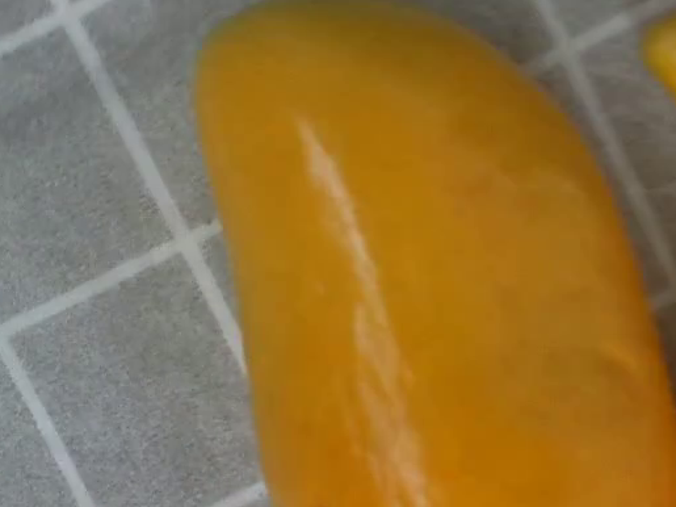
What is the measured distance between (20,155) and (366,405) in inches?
3.52

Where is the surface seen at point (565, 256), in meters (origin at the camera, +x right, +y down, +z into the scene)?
(0.034, 0.001, 0.186)

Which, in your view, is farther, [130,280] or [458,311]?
[130,280]

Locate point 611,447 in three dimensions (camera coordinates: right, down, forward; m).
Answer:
(0.041, 0.029, 0.183)

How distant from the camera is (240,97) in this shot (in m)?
0.190

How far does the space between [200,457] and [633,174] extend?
100 mm

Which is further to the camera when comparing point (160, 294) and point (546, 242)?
point (160, 294)

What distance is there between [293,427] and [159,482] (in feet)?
0.151

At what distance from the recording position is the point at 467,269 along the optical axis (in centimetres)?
18.3

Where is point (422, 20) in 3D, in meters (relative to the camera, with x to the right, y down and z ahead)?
(0.013, -0.037, 0.194)

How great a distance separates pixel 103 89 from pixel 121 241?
0.096ft

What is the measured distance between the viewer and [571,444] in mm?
181

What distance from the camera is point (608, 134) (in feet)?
0.781

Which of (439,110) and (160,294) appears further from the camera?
(160,294)

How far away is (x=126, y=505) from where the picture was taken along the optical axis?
0.224 m

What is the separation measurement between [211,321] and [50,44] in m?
0.062

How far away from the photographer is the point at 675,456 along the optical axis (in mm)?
191

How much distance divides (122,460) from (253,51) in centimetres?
8.4

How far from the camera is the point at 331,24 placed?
190 mm

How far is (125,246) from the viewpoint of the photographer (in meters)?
0.227

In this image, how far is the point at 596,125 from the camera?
237 mm
